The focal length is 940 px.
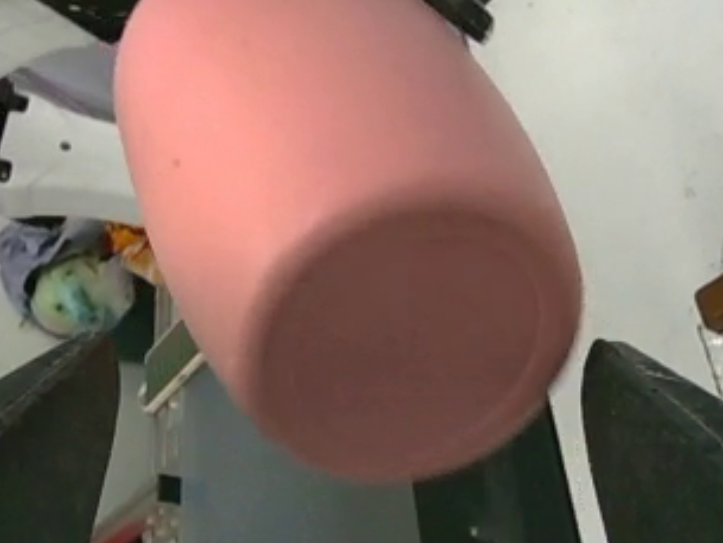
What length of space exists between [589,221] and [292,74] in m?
0.49

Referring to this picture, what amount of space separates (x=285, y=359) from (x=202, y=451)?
889 millimetres

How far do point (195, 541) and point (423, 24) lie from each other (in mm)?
858

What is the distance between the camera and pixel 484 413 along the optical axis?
0.14m

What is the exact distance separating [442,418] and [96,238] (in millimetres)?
2618

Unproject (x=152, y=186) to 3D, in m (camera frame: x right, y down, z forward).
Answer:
(-0.036, -0.015, 0.160)

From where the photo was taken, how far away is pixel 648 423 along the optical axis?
117 mm

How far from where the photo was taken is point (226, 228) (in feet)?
0.44

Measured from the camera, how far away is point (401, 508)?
685mm

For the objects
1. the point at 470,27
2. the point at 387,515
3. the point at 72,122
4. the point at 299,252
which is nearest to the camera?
the point at 299,252

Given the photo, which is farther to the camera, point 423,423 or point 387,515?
point 387,515

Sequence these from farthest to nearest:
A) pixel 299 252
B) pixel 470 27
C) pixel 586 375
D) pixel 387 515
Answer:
pixel 387 515, pixel 470 27, pixel 586 375, pixel 299 252

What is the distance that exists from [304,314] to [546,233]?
0.04 m

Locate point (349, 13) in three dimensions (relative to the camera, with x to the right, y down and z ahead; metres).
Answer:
(-0.002, -0.045, 0.160)

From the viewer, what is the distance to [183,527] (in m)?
0.97

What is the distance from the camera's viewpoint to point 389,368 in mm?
133

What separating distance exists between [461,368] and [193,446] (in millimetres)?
914

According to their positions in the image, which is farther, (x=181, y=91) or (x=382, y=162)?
(x=181, y=91)

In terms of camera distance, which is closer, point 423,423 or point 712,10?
point 423,423

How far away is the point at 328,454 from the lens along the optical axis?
139 mm

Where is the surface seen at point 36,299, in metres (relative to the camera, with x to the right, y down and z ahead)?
(-0.872, 0.075, 2.512)

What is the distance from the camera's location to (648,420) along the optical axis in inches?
4.60

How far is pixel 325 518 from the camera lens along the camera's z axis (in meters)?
0.77
